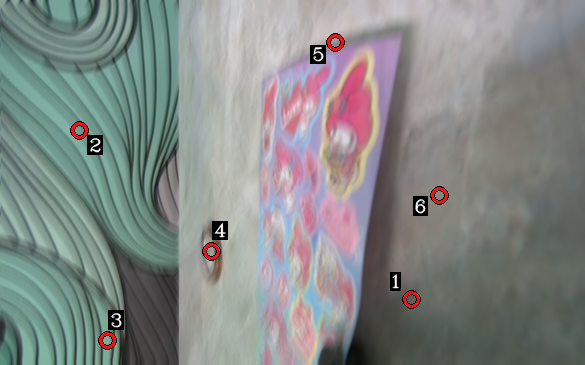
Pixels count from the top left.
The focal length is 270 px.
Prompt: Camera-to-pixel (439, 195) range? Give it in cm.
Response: 5.9 centimetres

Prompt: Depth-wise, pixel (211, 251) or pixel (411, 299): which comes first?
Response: Pixel (411, 299)

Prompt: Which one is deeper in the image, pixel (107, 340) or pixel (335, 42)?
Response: Pixel (107, 340)

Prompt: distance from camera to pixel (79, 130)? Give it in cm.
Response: 31.2 centimetres

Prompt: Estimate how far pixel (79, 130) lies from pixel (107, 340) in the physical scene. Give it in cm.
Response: 24.1 centimetres

